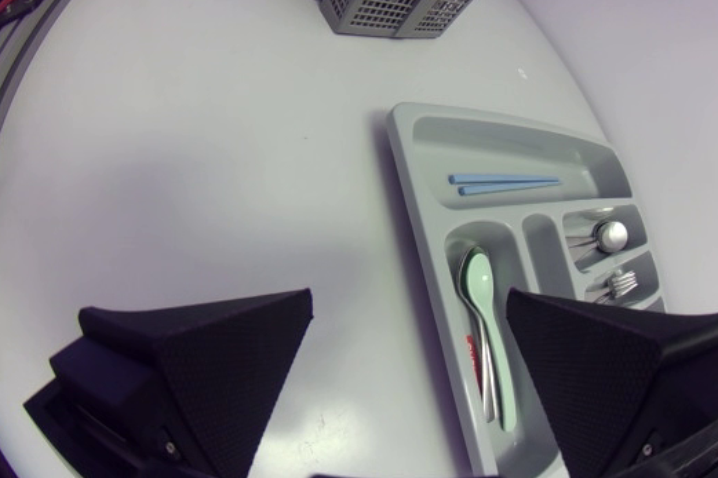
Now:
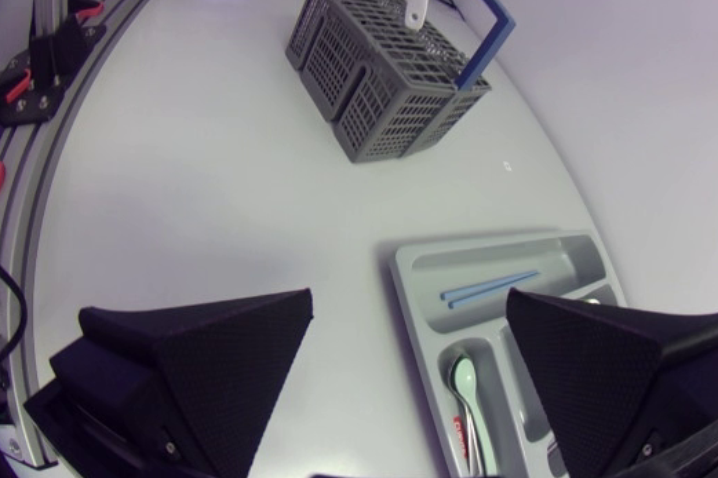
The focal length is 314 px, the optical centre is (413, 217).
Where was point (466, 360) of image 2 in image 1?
[480, 255]
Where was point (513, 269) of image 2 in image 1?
[531, 170]
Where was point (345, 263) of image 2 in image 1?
[328, 128]
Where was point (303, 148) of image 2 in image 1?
[290, 20]
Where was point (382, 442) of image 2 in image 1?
[366, 365]
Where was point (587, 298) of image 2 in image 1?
[610, 218]
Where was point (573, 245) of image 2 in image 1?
[595, 161]
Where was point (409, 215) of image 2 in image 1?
[410, 91]
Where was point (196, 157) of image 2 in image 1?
[170, 29]
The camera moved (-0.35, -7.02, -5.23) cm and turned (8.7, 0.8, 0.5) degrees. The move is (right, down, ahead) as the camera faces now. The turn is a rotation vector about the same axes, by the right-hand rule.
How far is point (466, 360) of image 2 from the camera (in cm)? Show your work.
Match in image 1: (480, 255)
Lens distortion: too large to triangulate
Estimated depth ≈ 25.6 cm
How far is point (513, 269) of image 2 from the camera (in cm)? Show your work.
Match in image 1: (531, 170)
Lens distortion: too large to triangulate
Estimated depth ≈ 38.3 cm
